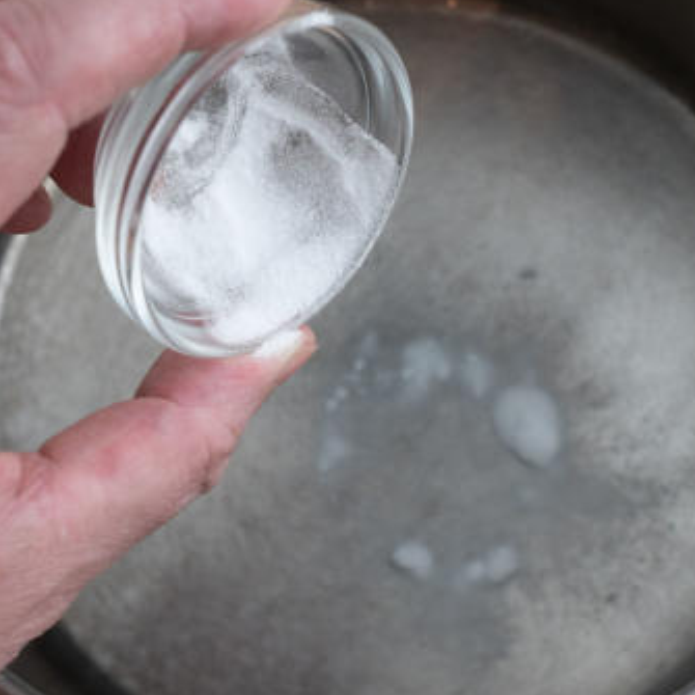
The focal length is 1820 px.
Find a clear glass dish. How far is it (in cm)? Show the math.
Position in the image: (252, 179)
Endpoints: (135, 320), (376, 30)
Size in the image = √((376 - 135)² + (320 - 30)²) = 377 px
Actual size ≈ 7.0 cm
Depth = focal length · actual size / size in the image = 1820 · 7.0 / 377 = 33.8 cm
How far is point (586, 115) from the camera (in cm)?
45.1
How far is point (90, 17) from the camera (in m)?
0.276
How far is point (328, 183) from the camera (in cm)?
34.9
